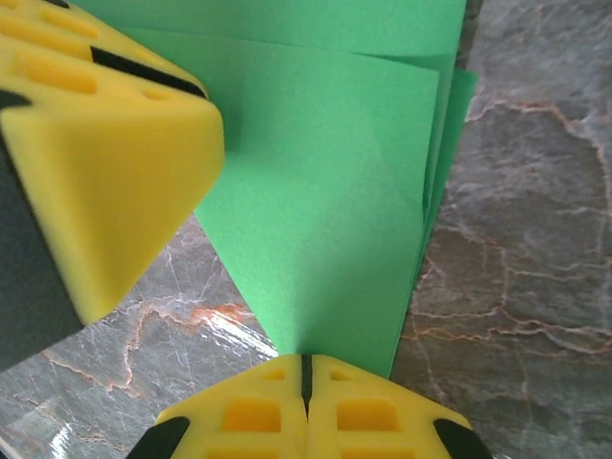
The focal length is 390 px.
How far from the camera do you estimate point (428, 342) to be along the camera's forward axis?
7.6 centimetres

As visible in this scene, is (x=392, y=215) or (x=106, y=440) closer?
(x=392, y=215)

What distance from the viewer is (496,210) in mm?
62

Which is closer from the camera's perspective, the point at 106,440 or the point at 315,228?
the point at 315,228

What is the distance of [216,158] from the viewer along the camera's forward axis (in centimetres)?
7.6

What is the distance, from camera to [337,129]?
0.07m

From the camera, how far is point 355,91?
0.218 ft

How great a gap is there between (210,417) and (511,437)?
5.5 centimetres

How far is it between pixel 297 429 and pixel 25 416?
0.758 ft

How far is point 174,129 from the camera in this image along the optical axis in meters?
0.06

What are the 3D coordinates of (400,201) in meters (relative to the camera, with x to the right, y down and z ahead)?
(0.016, -0.005, 0.069)

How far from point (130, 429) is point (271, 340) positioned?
0.10 metres

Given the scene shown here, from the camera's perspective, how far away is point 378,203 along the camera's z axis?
71 millimetres

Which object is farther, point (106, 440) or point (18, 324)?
point (106, 440)

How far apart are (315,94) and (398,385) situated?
6.1 centimetres

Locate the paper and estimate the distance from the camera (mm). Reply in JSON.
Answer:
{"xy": [328, 189], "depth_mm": 75}

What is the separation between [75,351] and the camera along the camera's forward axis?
0.16 meters

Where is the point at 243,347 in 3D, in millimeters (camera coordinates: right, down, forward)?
(-17, 31, 105)
